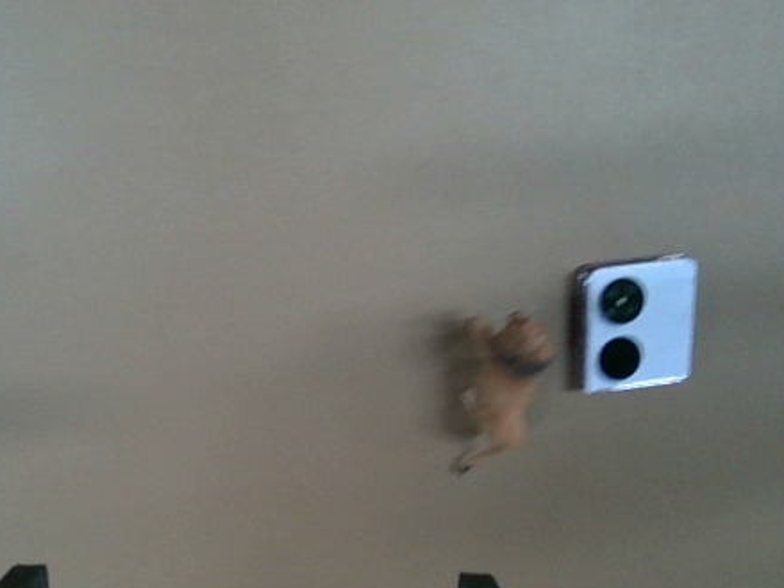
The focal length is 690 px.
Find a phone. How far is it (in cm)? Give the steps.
Position in the image: (634, 306)
Opposite edges: (633, 260), (633, 388)
Size in pixels = 388 - 260 = 128 px
Actual size ≈ 8.9 cm
Distance from the camera = focal length × actual size / size in pixels = 690 × 8.9 / 128 = 48.0 cm
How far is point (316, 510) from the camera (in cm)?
49.2
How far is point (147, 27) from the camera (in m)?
0.394
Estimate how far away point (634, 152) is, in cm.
43.7
